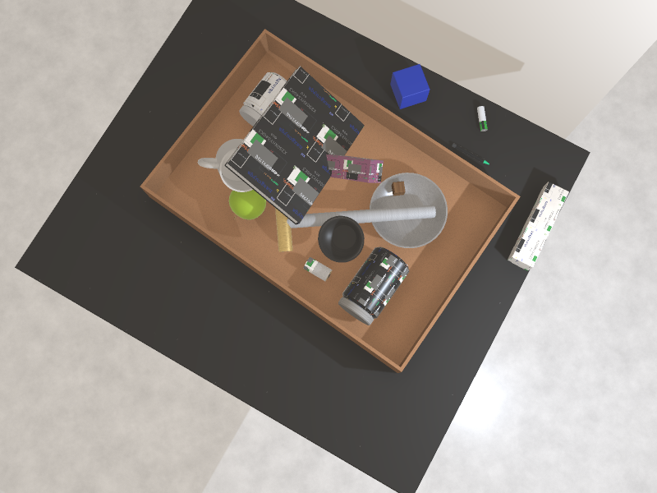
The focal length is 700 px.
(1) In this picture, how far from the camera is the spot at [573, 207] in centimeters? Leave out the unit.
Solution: 205
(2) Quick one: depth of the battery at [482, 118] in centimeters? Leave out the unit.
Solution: 143
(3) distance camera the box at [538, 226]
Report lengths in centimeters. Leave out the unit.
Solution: 136
